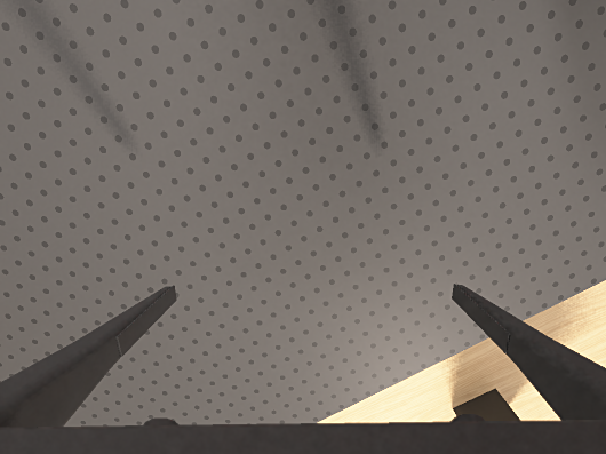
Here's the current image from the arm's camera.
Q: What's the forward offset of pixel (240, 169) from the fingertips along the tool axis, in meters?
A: 0.042
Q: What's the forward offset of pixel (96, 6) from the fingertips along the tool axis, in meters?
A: 0.042
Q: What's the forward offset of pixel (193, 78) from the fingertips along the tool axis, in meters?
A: 0.042
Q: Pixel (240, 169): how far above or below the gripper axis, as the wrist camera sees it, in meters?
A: 0.044 up
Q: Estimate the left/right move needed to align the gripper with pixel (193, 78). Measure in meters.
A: 0.053 left
